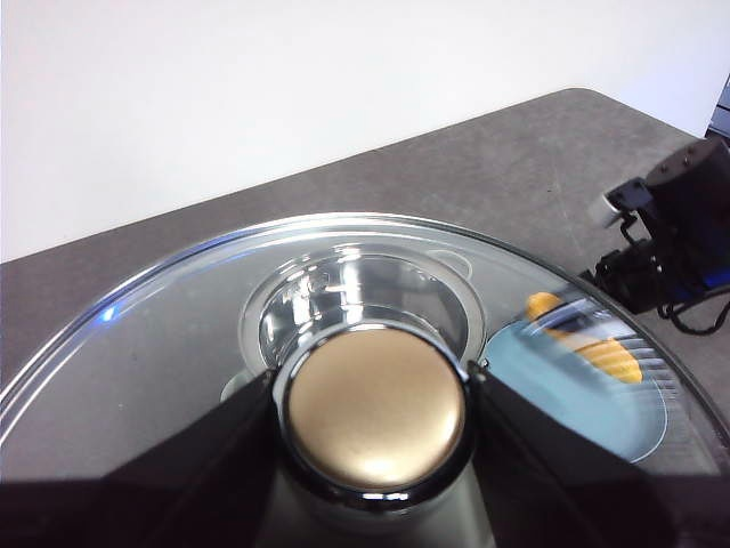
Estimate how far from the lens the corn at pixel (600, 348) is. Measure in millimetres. About 172 mm.
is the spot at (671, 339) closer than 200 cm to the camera yes
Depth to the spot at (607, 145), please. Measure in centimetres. 98.0 cm.
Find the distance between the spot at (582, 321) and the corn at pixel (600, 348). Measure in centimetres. My estimate is 1.1 cm.
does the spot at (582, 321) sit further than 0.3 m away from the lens no
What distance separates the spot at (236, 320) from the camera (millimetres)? Somewhere near 176 mm.
